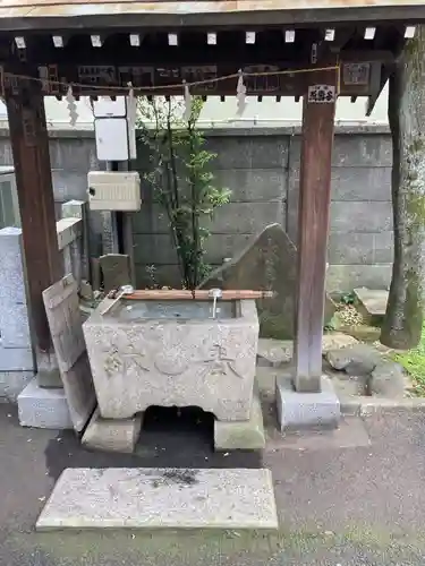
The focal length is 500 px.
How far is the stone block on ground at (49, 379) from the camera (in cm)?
451.2
